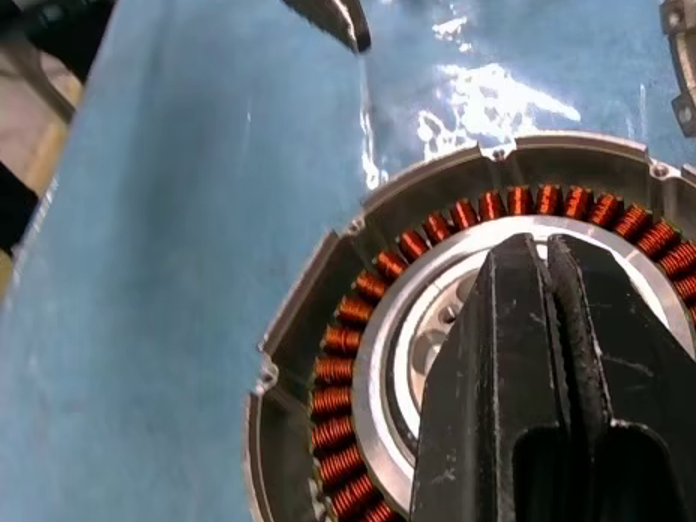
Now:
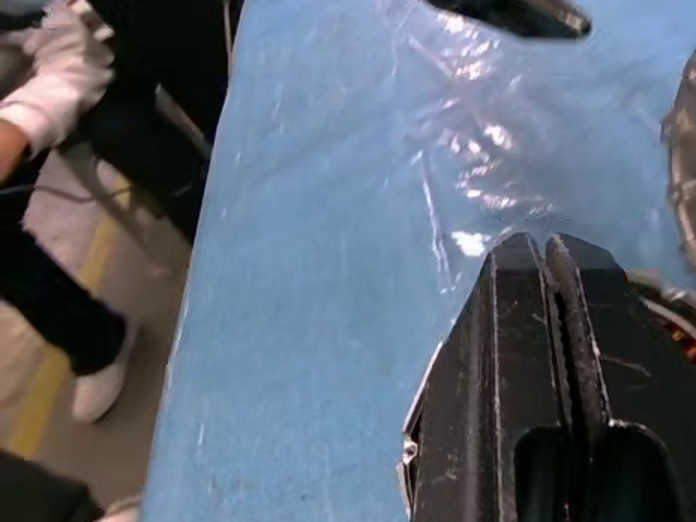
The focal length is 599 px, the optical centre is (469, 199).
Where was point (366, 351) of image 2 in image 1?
[259, 246]
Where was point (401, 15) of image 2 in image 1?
out of view
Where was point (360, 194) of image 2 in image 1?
[278, 60]
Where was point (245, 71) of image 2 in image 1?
out of view
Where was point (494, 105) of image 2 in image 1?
out of view
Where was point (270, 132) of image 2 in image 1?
out of view
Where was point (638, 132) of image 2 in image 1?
out of view
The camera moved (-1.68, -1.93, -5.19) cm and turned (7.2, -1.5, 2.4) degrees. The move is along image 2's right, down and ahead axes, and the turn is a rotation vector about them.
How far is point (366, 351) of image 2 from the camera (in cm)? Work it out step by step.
Match in image 1: (259, 246)
Lens distortion: small
Corrected for the turn = (259, 246) rotated by (-7.2, 1.5, -2.4) degrees = (276, 331)
Parallax in x = 276 - 366 = -90 px
Pixels from centre = 276 - 469 = -193 px
Depth = (focal length × move right - pixels from centre × move ahead) / parallax = (599 × (-1.68) - (-193) × (-5.19)) / (-90) = (-1006.32 - 1001.67) / (-90) = -2007.99 / (-90) = 22.3 cm
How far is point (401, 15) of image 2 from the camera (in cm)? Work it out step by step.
Match in image 1: out of view, so can't triangulate
Estimated depth ≈ 42.3 cm
